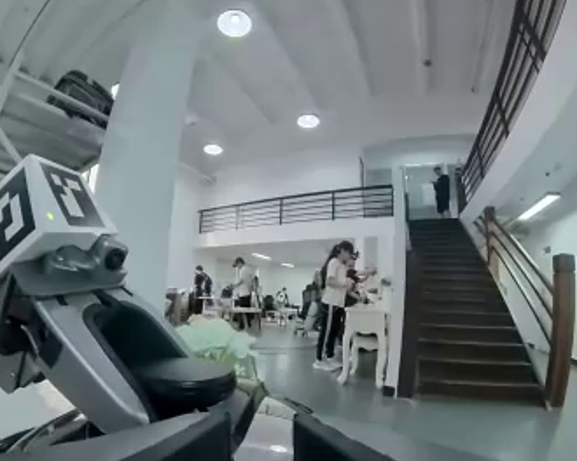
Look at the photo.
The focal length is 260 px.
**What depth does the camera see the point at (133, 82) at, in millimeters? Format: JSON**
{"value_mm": 1014}

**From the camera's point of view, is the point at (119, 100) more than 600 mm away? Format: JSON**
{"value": true}

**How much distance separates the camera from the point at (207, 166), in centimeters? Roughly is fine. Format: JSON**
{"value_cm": 865}

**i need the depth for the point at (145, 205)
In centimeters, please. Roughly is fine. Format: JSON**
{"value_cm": 96}

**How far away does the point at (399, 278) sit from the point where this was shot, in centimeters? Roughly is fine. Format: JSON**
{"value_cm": 226}

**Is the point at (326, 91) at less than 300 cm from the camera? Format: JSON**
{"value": false}

